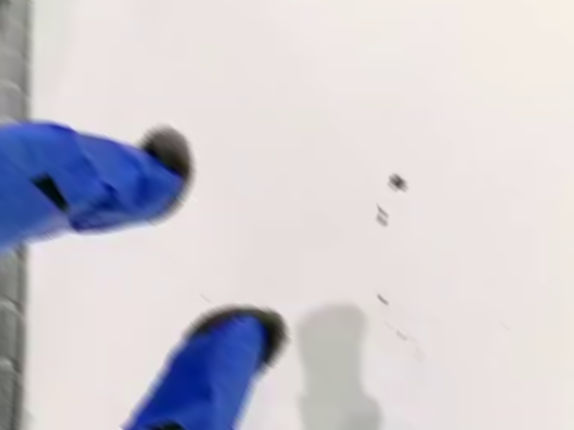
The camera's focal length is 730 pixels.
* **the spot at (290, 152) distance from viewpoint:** 20.5 cm.
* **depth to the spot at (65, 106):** 33.1 cm.
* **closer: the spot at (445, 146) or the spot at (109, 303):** The spot at (445, 146).
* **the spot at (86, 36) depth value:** 34.4 cm.
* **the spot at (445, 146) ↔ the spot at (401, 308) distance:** 3.8 cm.
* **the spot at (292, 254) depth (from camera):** 18.9 cm.
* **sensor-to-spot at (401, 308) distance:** 15.7 cm.
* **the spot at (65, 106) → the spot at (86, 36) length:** 3.7 cm.
